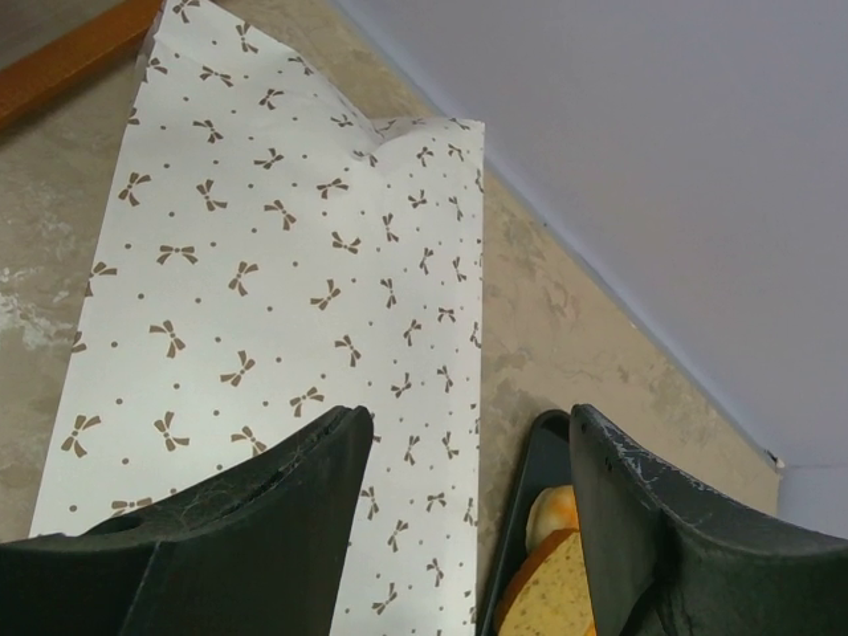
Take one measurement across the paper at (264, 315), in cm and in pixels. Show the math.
Actual span ≈ 22.8 cm
Edges: (91, 275), (478, 366)
Span in pixels = sqrt((478 - 91)^2 + (366 - 275)^2) = 398 px
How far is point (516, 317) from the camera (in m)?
0.558
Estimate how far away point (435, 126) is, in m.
0.401
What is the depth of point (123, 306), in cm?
25.9
